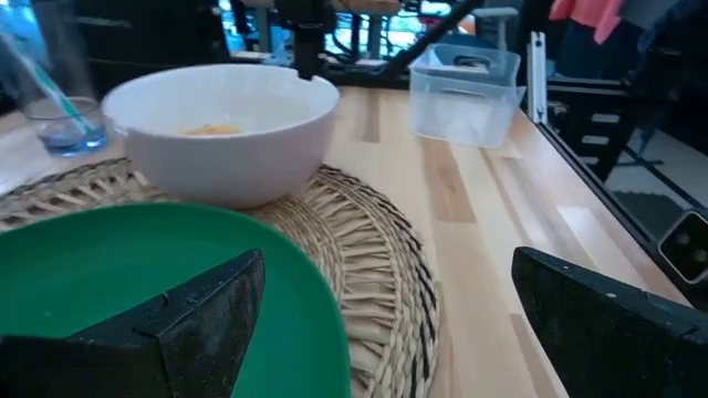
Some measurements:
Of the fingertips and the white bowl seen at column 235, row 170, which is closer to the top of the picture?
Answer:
The white bowl seen at column 235, row 170
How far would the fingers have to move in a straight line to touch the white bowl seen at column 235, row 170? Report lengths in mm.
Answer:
175 mm
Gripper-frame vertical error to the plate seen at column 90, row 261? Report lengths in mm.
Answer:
Down: 63 mm
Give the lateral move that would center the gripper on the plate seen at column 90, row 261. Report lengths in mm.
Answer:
Left: 191 mm
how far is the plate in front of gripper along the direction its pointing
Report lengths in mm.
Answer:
114 mm
